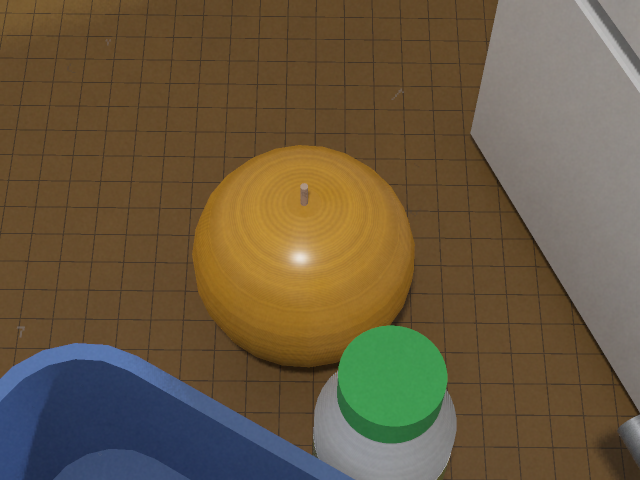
The bottle near x=387, y=409 lies at roughly 13 inches from the camera.
Going straight from the bottle near x=387, y=409 to pixel x=616, y=267 covers 5 inches.
As the crow flies, pixel x=206, y=116 to pixel x=490, y=99 is 5 inches.
